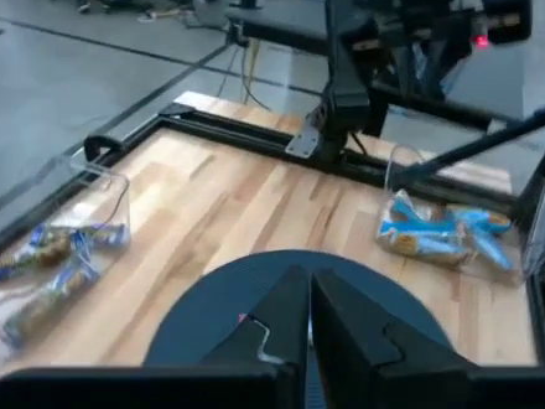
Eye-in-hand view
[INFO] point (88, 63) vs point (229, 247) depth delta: 2561mm
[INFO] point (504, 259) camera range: 606mm
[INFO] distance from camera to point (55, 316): 485mm
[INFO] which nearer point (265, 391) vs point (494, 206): Point (265, 391)
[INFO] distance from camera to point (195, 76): 3175mm
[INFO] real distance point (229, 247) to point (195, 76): 2833mm
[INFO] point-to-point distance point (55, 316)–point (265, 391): 537mm
